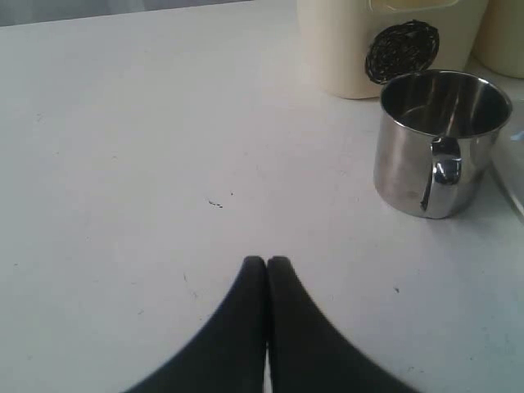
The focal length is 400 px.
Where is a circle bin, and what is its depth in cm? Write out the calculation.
Position in the image: (372, 45)
Opposite edges: (304, 49), (470, 49)
Size in pixels = 470 - 304 = 166 px
Real size: about 16.1 cm
Distance = focal length * real size / size in pixels = 400 * 16.1 / 166 = 38.8 cm
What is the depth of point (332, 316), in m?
0.253
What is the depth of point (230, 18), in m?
0.630
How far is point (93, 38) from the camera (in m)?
0.620
